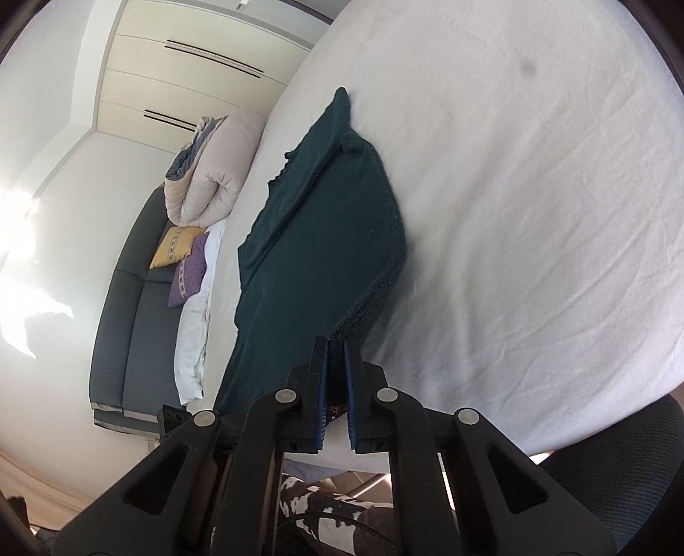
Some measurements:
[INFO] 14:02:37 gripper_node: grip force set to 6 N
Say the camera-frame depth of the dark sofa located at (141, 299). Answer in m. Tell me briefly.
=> About 1.57 m.
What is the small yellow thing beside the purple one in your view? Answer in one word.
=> Cushion
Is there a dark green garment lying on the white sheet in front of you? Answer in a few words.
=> Yes, there is.
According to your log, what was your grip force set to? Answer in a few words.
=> 6 N
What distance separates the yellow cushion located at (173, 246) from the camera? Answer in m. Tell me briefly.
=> Maybe 1.61 m.
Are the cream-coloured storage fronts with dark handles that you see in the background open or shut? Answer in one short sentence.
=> The cream-coloured storage fronts are shut.
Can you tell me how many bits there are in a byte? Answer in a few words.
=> Eight bits
